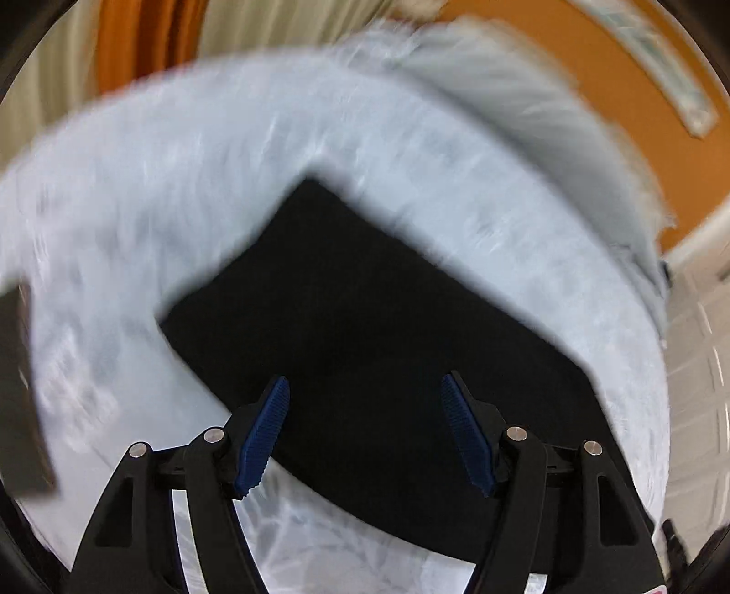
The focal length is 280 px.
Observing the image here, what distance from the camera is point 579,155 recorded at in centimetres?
53.1

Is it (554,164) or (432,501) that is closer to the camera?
(432,501)

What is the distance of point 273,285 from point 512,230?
34.0cm

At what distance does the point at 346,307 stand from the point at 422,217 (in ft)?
0.48

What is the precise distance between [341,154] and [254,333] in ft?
0.71

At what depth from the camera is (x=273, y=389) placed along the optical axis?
0.345 feet

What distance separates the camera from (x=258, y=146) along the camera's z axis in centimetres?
23.0

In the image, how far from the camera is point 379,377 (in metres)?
0.17

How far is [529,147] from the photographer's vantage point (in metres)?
0.61

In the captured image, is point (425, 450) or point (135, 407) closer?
point (135, 407)

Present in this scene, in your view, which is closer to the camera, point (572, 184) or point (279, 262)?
point (279, 262)

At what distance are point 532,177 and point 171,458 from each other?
0.80 meters

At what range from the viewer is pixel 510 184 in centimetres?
45.3

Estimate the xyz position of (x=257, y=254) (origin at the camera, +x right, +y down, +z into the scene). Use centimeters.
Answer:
(-7.5, -3.6, 18.1)

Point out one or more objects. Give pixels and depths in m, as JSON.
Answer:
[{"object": "black pants", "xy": [365, 329], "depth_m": 0.184}, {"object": "pale blue patterned bedsheet", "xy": [160, 206], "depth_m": 0.164}]

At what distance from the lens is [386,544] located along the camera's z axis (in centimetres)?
12.9

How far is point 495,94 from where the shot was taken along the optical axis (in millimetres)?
527

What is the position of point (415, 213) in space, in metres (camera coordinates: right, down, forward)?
(0.049, -0.095, 0.273)
